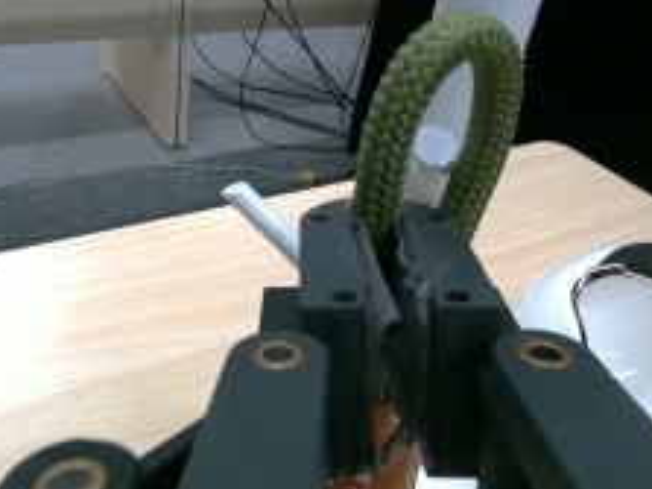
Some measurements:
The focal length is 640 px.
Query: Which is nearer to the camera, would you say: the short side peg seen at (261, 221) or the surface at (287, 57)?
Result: It's the short side peg seen at (261, 221).
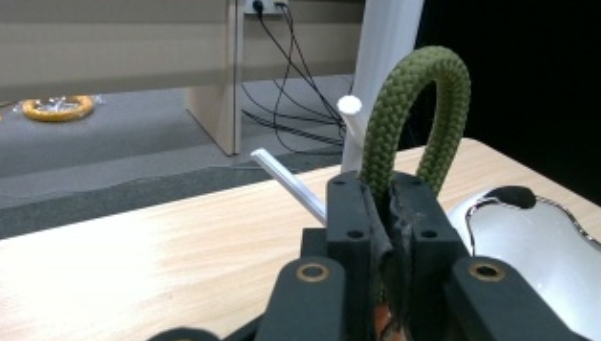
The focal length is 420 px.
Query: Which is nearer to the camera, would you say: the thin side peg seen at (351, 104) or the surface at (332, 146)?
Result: It's the thin side peg seen at (351, 104).
